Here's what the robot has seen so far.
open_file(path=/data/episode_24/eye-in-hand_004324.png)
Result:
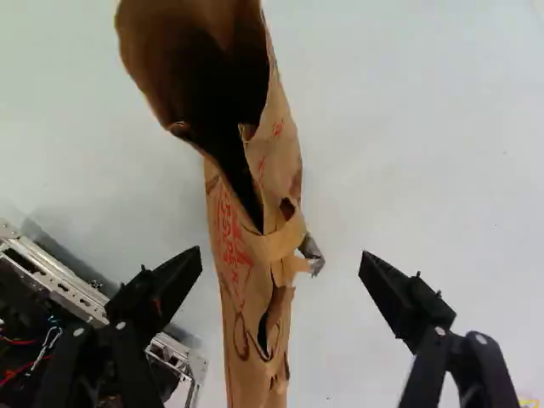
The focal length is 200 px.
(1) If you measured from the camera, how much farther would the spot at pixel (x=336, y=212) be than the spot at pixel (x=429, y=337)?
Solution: 382 mm
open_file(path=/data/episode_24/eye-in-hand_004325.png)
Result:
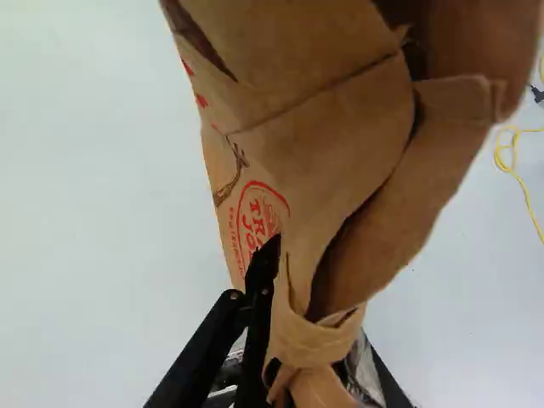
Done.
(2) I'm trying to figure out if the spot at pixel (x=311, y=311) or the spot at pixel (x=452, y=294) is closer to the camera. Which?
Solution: the spot at pixel (x=311, y=311)
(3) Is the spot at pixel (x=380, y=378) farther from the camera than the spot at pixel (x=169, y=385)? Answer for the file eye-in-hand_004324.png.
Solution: yes
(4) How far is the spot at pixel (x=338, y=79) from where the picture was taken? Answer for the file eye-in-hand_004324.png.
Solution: 402 mm
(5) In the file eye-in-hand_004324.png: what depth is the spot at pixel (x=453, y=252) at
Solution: 542 mm
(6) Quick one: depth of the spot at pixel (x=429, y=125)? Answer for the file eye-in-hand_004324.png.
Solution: 441 mm
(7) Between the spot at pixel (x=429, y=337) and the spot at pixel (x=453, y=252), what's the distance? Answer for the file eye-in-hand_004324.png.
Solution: 595 mm
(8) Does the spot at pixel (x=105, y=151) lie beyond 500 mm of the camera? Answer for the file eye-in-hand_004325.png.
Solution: yes
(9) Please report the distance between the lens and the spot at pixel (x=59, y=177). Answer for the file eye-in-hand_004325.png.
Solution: 900 mm
